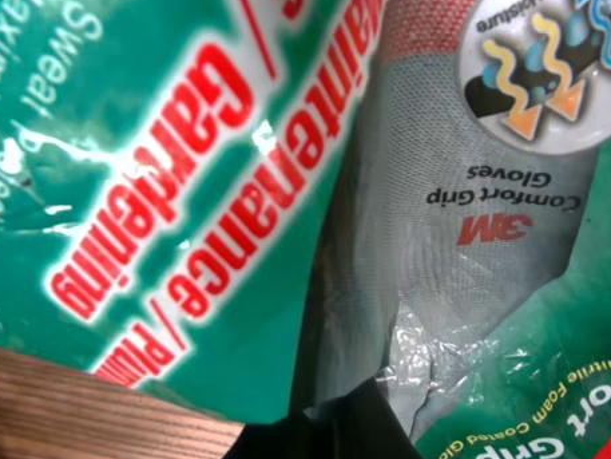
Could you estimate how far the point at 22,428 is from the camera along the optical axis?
0.292m

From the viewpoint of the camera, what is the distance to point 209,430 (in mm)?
258

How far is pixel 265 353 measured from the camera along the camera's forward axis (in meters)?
0.060

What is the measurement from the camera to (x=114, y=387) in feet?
0.883

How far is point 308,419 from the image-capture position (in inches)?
2.52

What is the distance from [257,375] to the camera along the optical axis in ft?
0.198

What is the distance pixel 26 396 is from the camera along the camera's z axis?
0.287 meters
